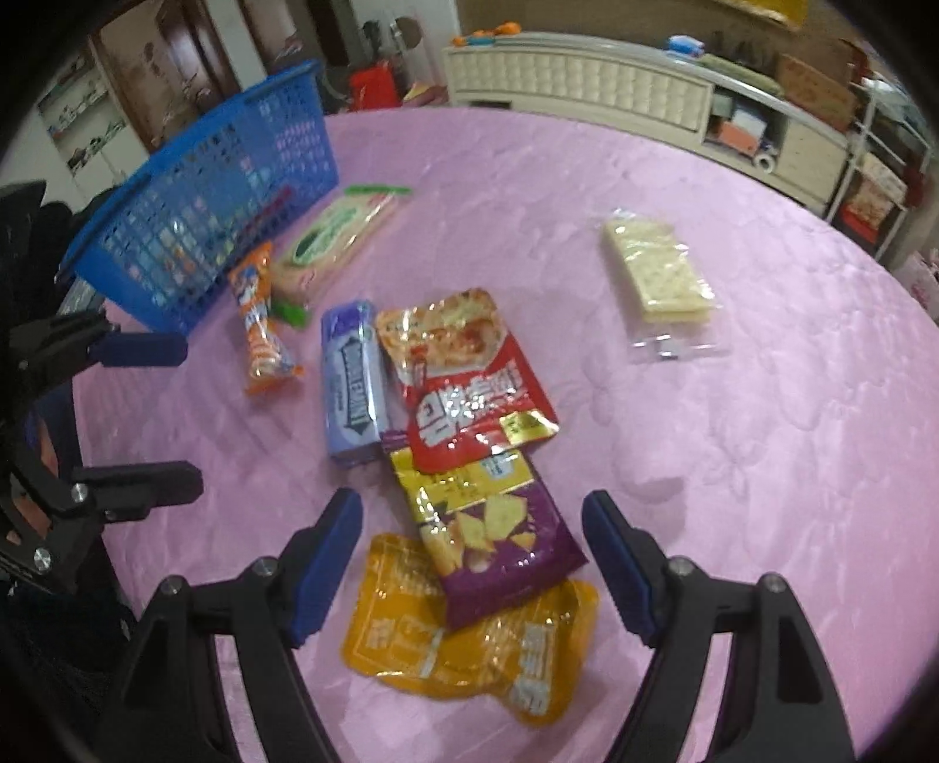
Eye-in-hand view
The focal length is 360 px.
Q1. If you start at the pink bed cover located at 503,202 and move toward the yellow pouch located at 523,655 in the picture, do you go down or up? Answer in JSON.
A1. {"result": "down"}

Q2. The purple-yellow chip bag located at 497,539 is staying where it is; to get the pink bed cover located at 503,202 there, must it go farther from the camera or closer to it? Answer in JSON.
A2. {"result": "closer"}

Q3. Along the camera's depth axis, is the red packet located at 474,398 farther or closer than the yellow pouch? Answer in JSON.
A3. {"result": "farther"}

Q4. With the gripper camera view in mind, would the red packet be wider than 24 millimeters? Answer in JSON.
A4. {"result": true}

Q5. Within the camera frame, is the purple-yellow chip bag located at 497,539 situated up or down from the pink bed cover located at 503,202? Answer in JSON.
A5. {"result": "down"}

